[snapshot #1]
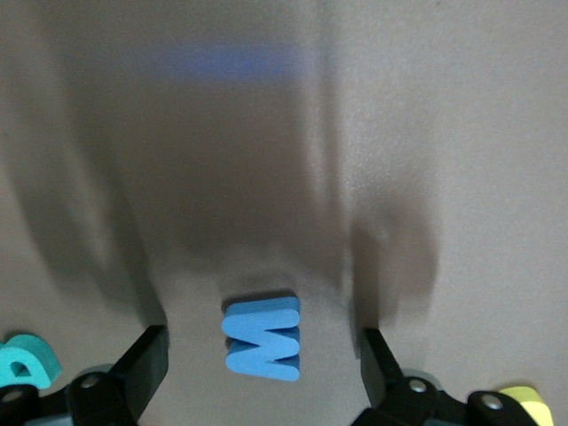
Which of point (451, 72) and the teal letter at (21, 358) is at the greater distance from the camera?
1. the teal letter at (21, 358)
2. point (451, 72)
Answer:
1.
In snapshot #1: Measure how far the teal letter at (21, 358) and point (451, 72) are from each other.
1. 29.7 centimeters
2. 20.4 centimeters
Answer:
2.
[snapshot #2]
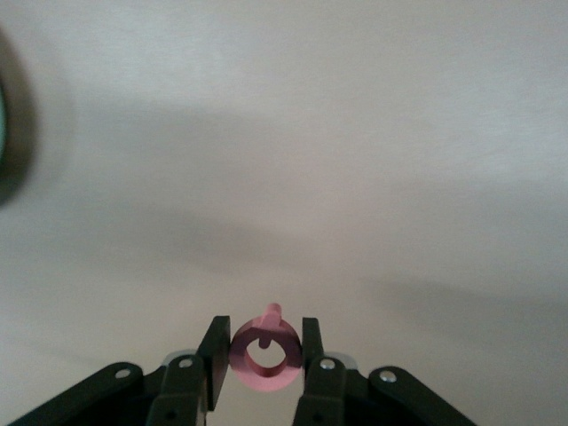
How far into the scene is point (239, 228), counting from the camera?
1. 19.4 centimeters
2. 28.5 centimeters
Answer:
2.
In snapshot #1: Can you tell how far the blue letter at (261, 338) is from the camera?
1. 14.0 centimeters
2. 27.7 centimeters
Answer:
1.
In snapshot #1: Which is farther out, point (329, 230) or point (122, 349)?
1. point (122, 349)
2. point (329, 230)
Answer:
1.
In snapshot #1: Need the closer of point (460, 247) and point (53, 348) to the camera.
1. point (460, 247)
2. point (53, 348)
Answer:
1.
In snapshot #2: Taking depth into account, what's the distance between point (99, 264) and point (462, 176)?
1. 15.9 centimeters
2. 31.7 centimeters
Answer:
2.
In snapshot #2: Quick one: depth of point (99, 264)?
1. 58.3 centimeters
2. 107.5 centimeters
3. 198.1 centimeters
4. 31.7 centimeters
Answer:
4.
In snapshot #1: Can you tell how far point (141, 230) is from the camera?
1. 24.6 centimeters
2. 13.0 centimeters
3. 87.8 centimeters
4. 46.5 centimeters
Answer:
2.
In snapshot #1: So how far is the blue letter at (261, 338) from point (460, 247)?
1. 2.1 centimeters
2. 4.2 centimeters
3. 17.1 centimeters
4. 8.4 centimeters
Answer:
4.
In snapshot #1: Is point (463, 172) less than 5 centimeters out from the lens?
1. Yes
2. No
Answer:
2.
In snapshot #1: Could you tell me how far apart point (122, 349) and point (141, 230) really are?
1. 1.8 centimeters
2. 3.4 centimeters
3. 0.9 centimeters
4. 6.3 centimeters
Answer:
4.
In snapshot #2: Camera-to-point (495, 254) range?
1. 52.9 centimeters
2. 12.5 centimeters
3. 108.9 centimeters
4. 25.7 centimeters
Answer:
4.
